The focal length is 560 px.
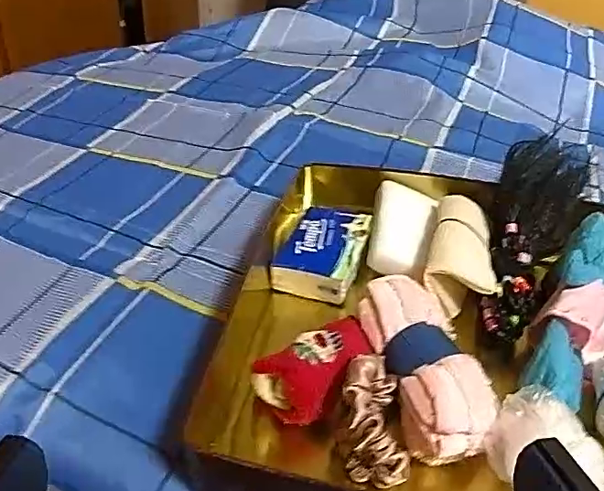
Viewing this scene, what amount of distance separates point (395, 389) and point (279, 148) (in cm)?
32.1

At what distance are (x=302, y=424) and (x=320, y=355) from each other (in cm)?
4.4

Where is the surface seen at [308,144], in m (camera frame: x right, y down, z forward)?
(0.007, -0.104, 0.570)

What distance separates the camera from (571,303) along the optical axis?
0.31 metres

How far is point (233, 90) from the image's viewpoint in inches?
27.09

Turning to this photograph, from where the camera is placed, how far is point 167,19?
134.8cm

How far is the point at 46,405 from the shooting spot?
1.020 feet

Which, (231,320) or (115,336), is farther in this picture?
(115,336)

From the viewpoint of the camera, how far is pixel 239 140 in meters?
0.58

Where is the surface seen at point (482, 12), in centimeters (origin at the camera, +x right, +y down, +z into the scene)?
(29.0, -37.4, 81.1)

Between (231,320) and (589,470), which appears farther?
(231,320)

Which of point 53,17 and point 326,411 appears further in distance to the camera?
point 53,17

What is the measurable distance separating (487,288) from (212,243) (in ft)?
0.71

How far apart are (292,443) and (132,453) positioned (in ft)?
0.30

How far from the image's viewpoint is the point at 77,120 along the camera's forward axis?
0.63m

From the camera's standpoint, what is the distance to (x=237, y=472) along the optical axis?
237 mm

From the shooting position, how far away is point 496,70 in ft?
2.37

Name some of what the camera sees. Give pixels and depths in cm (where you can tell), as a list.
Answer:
- blue plaid cloth (65, 221): 46.6 cm
- navy band (422, 357)
